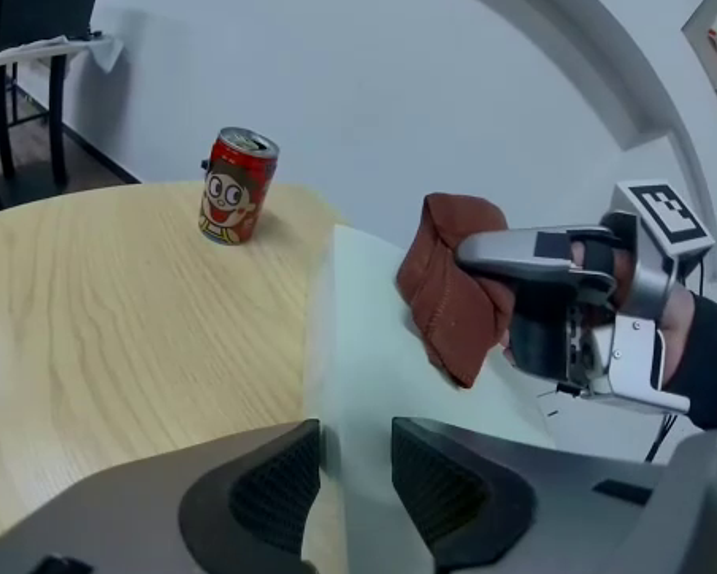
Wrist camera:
Is the surface at column 411, row 192 or is the surface at column 187, row 268 the farther one from the camera? Use a full sentence. Answer: Depth comparison of the surface at column 411, row 192 and the surface at column 187, row 268: the farther is the surface at column 411, row 192.
which is nearer, the red can at column 238, row 186 or the surface at column 357, row 153
Use a full sentence. Answer: Looking at the red can at column 238, row 186 and the surface at column 357, row 153, what sits nearer the lens is the red can at column 238, row 186.
Compute the depth of the surface at column 205, row 373 in camera coordinates. Use a full sentence. Answer: The estimated depth of the surface at column 205, row 373 from the camera is 4.9 in.
